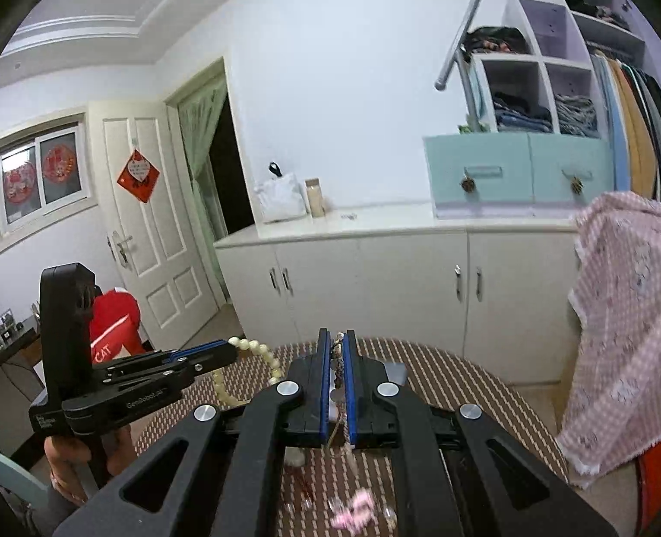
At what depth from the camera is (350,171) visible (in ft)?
4.24

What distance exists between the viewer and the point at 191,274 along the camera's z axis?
2.03 m

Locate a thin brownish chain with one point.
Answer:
[337, 366]

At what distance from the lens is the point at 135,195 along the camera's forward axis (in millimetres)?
1487

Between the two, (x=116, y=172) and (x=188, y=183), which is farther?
(x=188, y=183)

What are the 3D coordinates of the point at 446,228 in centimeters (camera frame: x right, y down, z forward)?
(36.1, -12.7, 77.5)

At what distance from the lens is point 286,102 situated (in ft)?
4.19

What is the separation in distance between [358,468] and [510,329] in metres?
0.83

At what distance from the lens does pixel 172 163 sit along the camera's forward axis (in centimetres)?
183.1

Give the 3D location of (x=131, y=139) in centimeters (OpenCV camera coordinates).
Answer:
(-146.7, -95.6, 139.1)

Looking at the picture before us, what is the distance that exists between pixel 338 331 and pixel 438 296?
45.5cm

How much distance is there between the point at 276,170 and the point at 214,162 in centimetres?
128.4

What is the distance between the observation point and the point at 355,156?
1249 millimetres

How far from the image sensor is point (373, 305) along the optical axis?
1.00m

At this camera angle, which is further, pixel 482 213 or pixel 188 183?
pixel 188 183

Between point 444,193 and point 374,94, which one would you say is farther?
point 374,94

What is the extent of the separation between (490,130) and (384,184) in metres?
0.63

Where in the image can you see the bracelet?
[266, 357]

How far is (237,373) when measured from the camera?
0.42 metres
